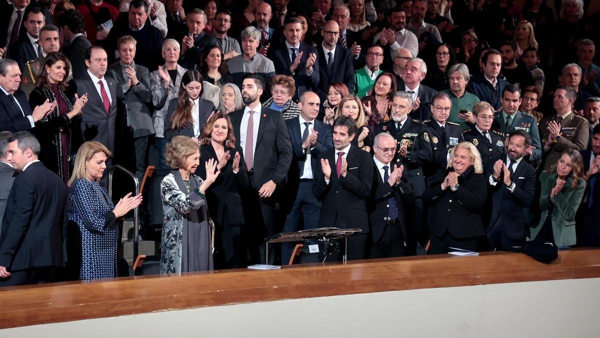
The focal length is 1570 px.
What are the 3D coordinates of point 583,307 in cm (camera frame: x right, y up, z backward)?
(154, -75, -853)

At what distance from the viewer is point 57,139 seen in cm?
1087

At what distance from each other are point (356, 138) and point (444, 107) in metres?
0.88

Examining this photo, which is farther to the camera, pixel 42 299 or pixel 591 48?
pixel 591 48

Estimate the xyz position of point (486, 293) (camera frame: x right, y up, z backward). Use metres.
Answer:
(0.97, -0.65, -8.17)

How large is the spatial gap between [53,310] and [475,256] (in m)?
3.23

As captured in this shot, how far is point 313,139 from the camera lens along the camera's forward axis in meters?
11.8

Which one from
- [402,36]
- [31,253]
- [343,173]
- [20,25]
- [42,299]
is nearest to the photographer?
[42,299]

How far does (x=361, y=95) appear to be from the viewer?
14.1 m

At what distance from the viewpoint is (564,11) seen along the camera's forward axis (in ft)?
62.5

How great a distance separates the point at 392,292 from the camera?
776 cm

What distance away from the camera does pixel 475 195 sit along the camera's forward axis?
1095 centimetres

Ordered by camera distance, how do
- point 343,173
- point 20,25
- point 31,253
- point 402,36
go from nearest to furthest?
point 31,253 → point 343,173 → point 20,25 → point 402,36

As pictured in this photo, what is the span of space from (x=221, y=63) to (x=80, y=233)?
165 inches

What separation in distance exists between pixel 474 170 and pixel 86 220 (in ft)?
11.0

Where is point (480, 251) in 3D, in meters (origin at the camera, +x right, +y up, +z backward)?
(1.26, -0.57, -10.99)

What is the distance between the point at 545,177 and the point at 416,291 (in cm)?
500

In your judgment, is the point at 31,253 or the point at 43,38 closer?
the point at 31,253

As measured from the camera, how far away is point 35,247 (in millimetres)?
8781

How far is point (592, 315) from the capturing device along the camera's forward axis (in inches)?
338

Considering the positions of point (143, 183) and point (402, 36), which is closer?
point (143, 183)

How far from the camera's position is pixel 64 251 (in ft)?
34.2

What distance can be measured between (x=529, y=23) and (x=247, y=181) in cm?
710
